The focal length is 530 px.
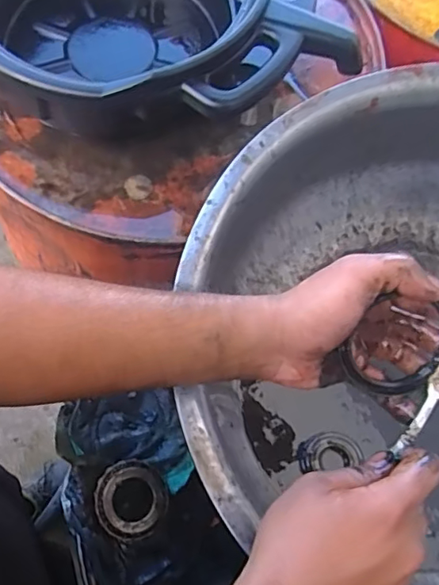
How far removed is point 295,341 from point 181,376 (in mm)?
78

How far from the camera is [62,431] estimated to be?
1.541ft

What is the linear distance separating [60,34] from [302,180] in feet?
1.378

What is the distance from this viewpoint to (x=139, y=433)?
1.686 ft

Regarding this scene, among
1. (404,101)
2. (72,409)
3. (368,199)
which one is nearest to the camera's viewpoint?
(72,409)

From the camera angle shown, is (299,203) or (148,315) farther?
(299,203)

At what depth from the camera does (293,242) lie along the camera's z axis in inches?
24.41

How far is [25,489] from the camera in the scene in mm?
1180

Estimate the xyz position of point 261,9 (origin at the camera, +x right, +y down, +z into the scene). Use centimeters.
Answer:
(3.9, -31.2, 62.9)

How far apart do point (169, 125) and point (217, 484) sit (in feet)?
1.488

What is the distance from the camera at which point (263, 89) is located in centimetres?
60.5

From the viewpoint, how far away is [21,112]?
0.656m

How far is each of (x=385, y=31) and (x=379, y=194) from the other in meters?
0.335

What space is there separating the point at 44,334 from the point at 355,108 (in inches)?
14.88

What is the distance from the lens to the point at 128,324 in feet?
1.077

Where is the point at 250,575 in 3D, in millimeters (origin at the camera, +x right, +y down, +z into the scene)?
(16, 163, 299)

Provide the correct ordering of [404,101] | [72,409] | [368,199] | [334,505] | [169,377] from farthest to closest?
[368,199] → [404,101] → [72,409] → [169,377] → [334,505]

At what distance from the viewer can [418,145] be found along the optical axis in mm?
605

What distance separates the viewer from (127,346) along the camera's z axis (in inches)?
12.95

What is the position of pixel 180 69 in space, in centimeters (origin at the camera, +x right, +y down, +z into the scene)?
(-4.4, -22.2, 55.3)

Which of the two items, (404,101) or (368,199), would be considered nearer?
(404,101)

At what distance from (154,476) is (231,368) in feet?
0.623

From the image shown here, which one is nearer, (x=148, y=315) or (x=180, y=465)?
(x=148, y=315)
